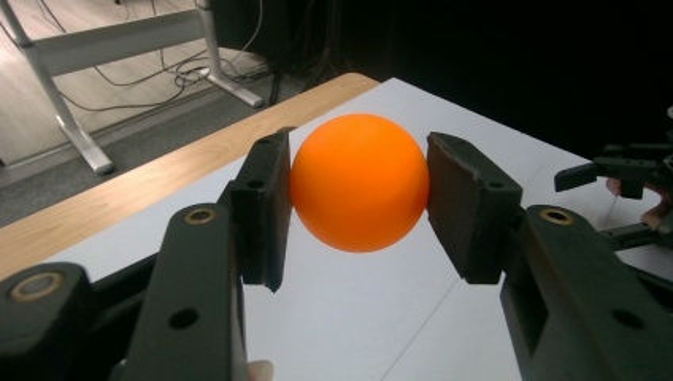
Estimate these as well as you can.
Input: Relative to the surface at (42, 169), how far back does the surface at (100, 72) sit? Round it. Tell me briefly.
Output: The front-to-back separation from the surface at (42, 169) back to the surface at (100, 72) is 0.7 metres.
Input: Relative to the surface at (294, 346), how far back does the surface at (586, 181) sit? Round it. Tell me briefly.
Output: The front-to-back separation from the surface at (294, 346) back to the surface at (586, 181) is 0.1 metres.
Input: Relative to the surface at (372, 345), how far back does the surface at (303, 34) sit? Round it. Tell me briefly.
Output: The front-to-back separation from the surface at (372, 345) back to the surface at (303, 34) is 1.5 metres.
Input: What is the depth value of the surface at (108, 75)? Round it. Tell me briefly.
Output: The camera is separated from the surface at (108, 75) by 2.1 metres.
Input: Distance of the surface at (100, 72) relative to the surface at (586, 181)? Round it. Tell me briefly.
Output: The distance separating the surface at (586, 181) and the surface at (100, 72) is roughly 2.5 metres.
